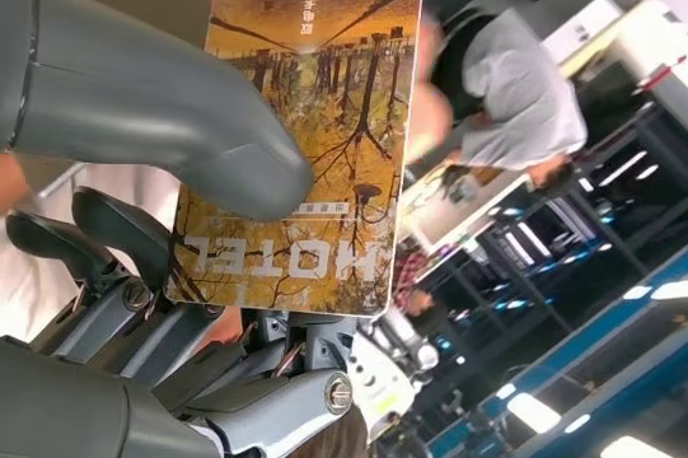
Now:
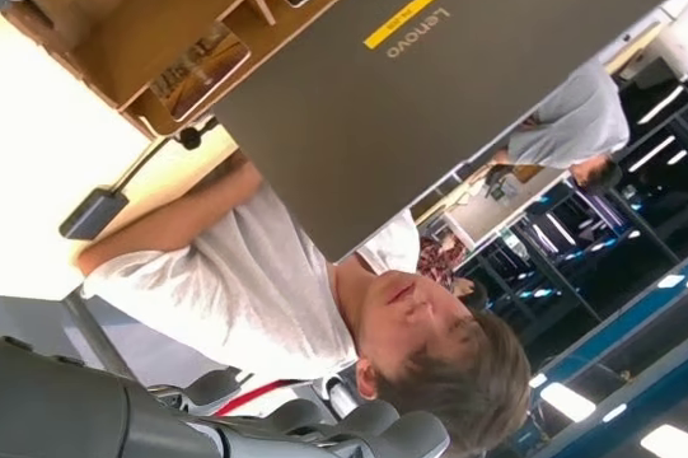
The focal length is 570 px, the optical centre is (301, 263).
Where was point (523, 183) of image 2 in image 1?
[482, 186]
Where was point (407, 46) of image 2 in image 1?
out of view
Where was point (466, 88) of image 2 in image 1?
out of view
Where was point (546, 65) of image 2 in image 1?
out of view
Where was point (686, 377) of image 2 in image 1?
[648, 388]
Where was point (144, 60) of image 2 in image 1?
out of view
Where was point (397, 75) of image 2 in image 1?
out of view
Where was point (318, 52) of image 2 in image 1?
out of view
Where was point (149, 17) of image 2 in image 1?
out of view
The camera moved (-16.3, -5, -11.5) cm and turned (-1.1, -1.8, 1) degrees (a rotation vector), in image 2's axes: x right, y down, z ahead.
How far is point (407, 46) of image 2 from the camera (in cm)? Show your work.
In image 1: out of view, so can't triangulate
Depth by eye ≈ 46.6 cm
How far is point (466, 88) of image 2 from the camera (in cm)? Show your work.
In image 1: out of view, so can't triangulate
Depth by eye ≈ 44.1 cm
